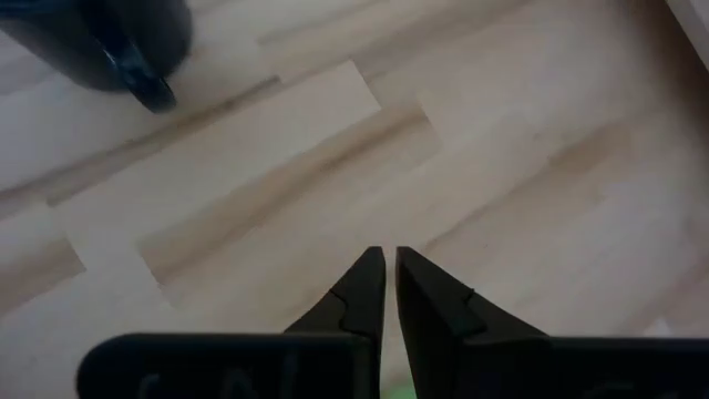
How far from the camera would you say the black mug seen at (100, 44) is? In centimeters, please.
About 15.7 cm from the camera.
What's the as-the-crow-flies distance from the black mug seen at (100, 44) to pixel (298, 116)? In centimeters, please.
approx 11.1 cm
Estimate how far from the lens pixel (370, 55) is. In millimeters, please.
Somewhere near 252 mm.
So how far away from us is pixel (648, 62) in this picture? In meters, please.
I'd estimate 0.294 m.
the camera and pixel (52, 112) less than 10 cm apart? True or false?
false
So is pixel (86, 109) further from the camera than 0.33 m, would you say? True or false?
false
